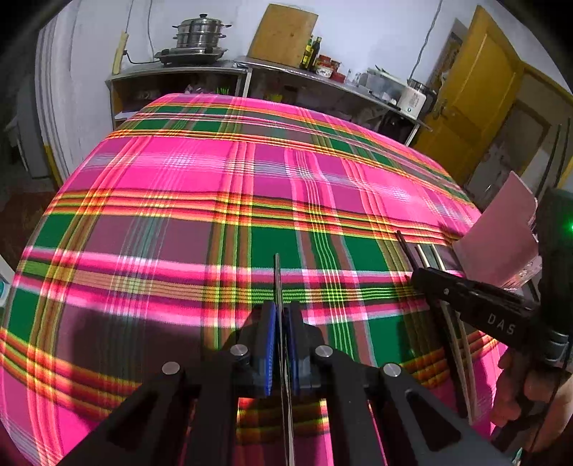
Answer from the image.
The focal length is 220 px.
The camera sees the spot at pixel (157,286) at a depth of 11.5 centimetres.
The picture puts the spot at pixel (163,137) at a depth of 21.1 centimetres.
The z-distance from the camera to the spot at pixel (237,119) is 28.3 centimetres.
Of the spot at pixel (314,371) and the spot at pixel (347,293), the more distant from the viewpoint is the spot at pixel (347,293).
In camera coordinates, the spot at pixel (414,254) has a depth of 19.6 centimetres.
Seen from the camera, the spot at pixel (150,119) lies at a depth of 23.8 centimetres.
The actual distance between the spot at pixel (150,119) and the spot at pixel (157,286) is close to 27.6 centimetres.
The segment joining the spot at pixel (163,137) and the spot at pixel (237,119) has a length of 12.1 centimetres.
